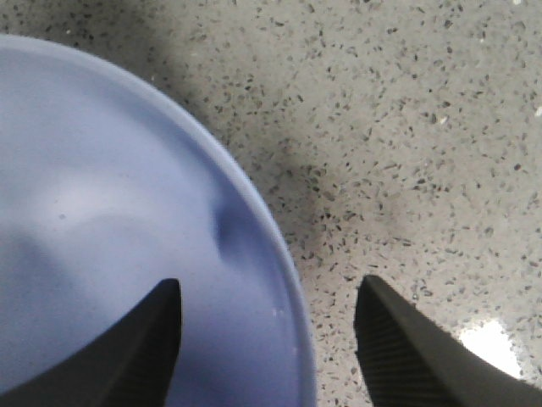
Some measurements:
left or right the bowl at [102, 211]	left
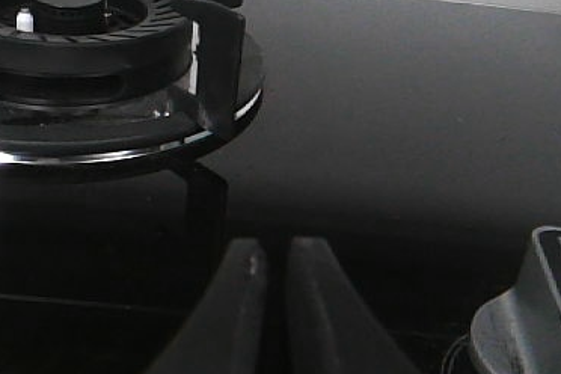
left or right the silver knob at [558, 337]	right
